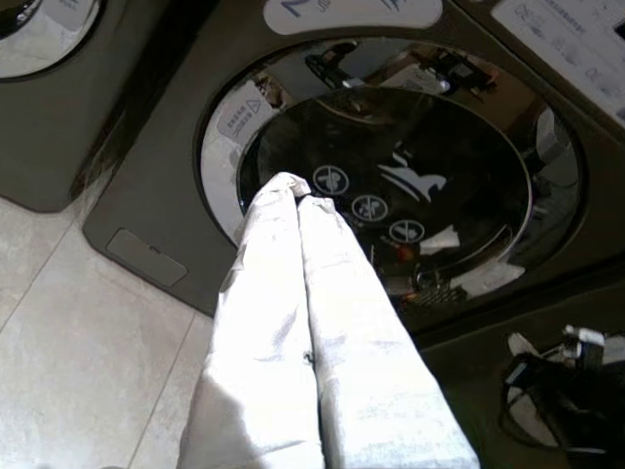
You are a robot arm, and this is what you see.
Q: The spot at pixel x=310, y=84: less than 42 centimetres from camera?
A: No
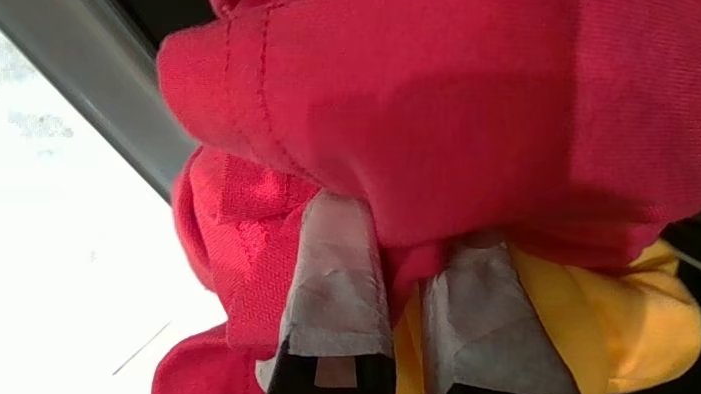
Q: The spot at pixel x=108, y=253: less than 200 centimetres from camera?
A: Yes
